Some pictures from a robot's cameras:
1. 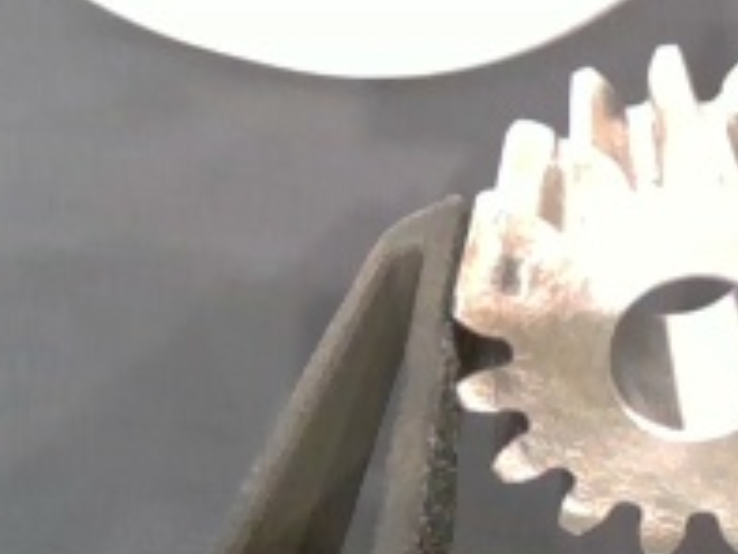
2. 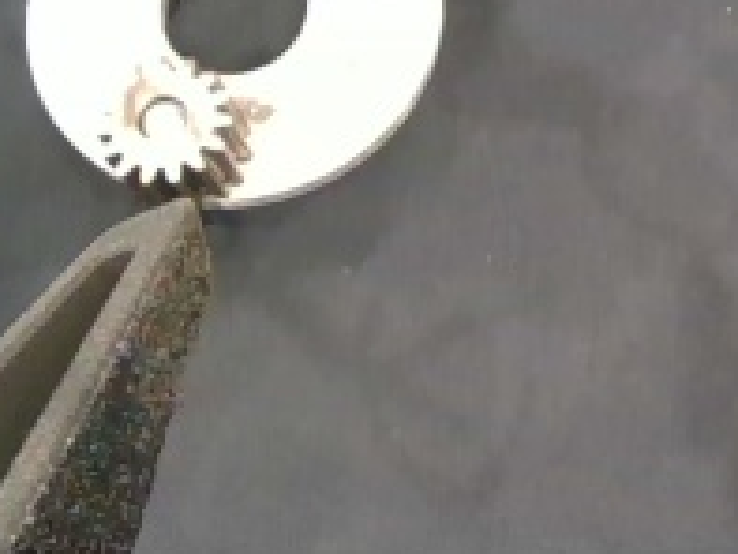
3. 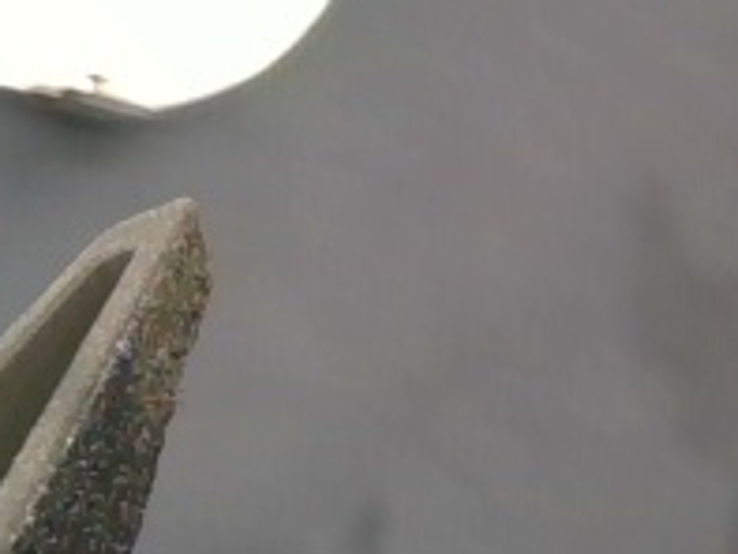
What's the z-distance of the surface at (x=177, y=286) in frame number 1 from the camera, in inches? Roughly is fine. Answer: 9in or so.
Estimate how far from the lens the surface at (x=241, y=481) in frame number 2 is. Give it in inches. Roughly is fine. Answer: It's about 15in away.
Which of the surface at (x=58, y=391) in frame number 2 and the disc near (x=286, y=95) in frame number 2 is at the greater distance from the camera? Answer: Farther: the disc near (x=286, y=95) in frame number 2
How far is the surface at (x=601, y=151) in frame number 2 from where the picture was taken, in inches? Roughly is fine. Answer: Around 15in.
